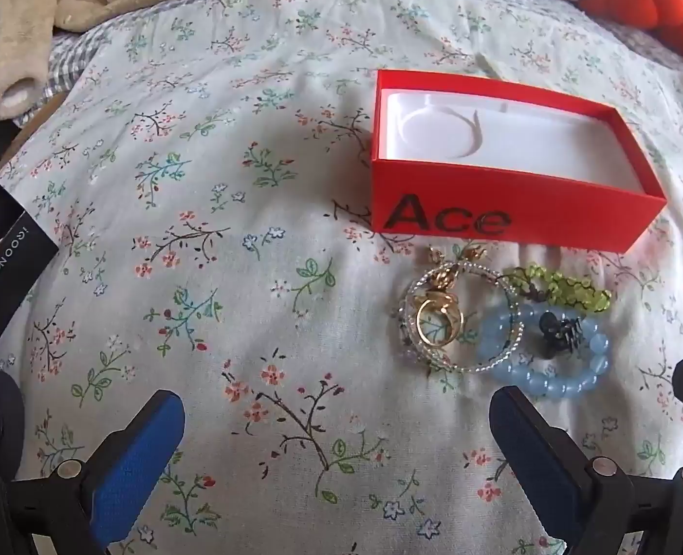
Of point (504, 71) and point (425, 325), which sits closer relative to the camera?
point (425, 325)

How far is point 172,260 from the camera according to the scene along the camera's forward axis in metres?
0.19

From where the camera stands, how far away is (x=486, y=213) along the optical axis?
18.2 cm

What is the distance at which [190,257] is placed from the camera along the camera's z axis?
19.3 cm

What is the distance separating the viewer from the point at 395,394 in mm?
158

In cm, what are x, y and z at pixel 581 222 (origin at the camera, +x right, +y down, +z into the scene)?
(13.9, -3.2, 17.3)

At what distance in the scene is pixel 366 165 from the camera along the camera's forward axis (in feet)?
0.76

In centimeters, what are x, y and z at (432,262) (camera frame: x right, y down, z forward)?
(5.1, -0.9, 19.7)

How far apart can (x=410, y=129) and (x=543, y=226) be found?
9.9 centimetres

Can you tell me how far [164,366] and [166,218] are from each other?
9.8 cm

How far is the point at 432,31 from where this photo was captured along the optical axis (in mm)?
346

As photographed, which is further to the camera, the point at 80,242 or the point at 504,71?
the point at 504,71

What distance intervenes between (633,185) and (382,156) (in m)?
0.16

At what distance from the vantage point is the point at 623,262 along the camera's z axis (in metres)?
0.18

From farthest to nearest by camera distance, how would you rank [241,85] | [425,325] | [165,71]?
[165,71] → [241,85] → [425,325]

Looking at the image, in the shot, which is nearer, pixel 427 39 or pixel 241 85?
pixel 241 85

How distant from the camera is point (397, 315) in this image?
0.593 ft

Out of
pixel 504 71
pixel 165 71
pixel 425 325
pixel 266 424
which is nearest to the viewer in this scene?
pixel 266 424

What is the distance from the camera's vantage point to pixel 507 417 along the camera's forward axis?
0.09 meters

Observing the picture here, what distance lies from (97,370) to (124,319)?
0.03 m

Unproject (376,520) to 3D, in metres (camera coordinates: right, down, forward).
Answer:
(0.015, 0.101, 0.124)

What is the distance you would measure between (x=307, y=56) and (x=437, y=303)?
1.030ft

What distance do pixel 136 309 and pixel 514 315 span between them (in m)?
0.21
